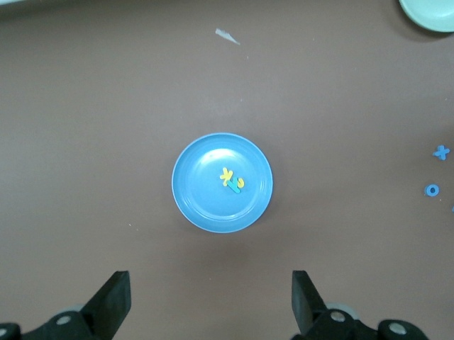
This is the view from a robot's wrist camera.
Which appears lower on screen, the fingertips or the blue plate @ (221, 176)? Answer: The fingertips.
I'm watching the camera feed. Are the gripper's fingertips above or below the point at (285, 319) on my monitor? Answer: Above.
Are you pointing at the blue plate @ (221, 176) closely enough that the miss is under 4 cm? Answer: Yes
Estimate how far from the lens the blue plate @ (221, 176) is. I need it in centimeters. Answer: Approximately 55.4 cm.
